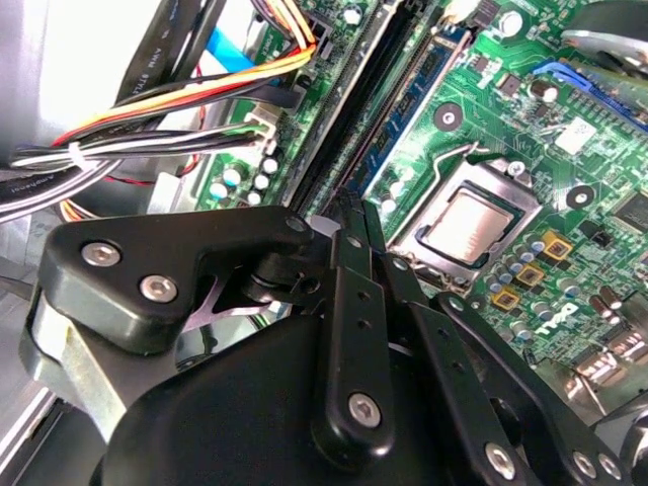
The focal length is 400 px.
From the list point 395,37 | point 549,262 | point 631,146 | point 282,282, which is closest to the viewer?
point 282,282

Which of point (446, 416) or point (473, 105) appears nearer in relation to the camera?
point (446, 416)

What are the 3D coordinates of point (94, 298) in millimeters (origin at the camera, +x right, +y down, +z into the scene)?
(-39, 10, 68)

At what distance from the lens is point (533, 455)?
88 mm

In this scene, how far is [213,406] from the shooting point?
0.061 meters

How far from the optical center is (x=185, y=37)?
112 millimetres

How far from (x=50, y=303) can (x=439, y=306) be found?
0.097m

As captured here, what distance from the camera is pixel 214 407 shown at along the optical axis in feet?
0.200

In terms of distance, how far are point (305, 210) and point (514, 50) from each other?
0.108 metres

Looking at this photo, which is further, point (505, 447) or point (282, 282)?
point (282, 282)

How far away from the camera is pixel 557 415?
0.091 meters

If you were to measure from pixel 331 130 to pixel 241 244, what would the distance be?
0.282 ft

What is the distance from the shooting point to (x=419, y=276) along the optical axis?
0.209 metres

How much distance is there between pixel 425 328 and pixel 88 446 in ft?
0.697

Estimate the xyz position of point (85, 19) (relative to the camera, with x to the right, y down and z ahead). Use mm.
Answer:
(-102, -94, 170)

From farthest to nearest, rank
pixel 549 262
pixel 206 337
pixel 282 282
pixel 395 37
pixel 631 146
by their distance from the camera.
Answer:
1. pixel 206 337
2. pixel 549 262
3. pixel 631 146
4. pixel 395 37
5. pixel 282 282

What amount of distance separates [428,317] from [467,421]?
0.031 meters

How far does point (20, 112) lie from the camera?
0.192 meters

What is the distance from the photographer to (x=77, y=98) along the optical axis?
18.7cm

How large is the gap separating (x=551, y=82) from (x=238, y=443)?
168 mm

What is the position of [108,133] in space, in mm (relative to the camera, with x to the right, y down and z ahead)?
(-67, -34, 125)

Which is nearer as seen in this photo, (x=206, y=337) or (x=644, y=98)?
(x=644, y=98)

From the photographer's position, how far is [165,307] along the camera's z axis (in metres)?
0.071
